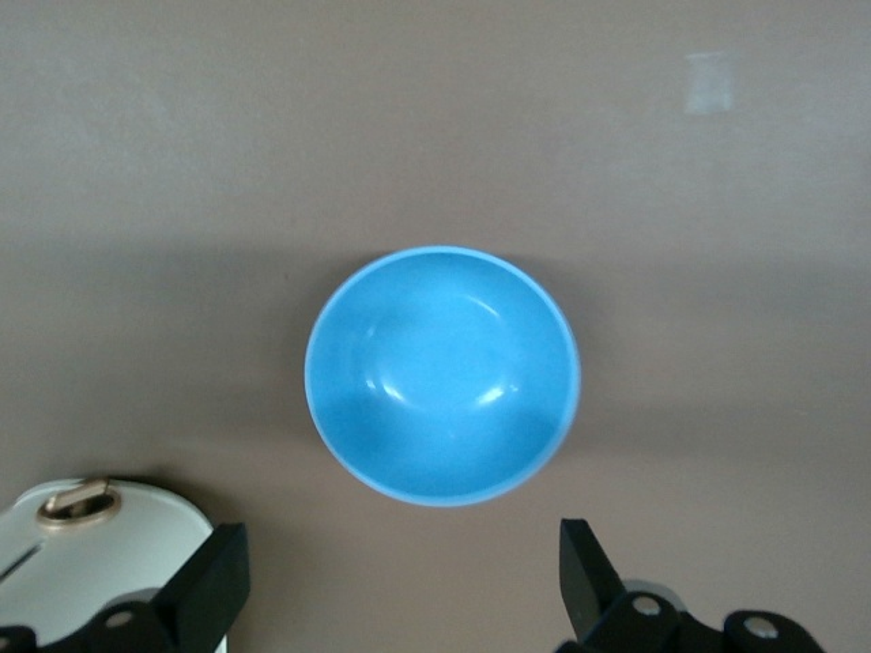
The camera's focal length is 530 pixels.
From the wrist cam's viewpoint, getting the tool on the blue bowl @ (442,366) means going up.
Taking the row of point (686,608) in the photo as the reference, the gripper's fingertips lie above it.
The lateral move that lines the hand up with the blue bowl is 1.2 centimetres right.
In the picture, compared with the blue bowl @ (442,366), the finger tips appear lower.
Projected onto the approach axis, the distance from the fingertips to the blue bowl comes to 14.3 centimetres.
